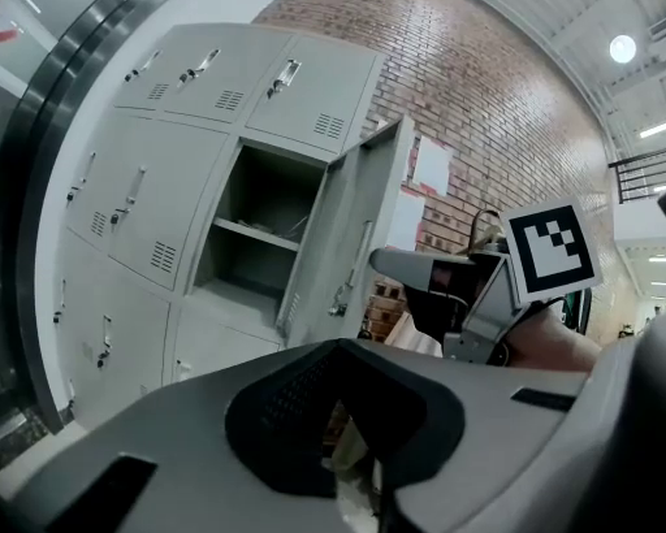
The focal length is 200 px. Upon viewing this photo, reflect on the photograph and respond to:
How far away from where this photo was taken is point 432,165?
899mm

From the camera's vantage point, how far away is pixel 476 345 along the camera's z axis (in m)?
0.120

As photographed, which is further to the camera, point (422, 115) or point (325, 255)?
point (422, 115)

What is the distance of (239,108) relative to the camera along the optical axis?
0.393 meters

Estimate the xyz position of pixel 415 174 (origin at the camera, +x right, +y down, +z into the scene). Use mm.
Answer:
(427, -468, 890)

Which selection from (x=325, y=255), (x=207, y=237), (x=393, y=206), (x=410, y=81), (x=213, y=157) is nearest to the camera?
(x=393, y=206)

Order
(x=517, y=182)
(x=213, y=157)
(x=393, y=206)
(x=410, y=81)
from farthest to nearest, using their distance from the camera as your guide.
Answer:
(x=517, y=182) → (x=410, y=81) → (x=213, y=157) → (x=393, y=206)

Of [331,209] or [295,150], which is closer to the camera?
[331,209]

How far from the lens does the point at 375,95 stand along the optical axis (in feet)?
2.734

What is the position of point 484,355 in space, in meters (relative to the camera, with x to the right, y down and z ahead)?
(0.105, 0.066, 0.113)

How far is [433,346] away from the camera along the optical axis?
610 mm

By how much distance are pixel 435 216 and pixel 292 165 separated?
0.780 m

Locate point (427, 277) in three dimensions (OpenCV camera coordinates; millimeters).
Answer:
(78, 10, 153)

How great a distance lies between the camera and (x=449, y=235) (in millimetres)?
941

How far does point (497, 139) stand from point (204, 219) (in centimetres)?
176.4

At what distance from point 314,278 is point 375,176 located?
20.5cm

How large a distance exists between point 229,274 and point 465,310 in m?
0.781

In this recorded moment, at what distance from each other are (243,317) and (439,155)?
118.4 centimetres

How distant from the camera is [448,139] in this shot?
90.3cm

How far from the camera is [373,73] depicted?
424 millimetres

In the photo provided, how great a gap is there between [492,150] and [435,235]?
83.5 centimetres

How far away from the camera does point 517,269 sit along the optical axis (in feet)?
0.308
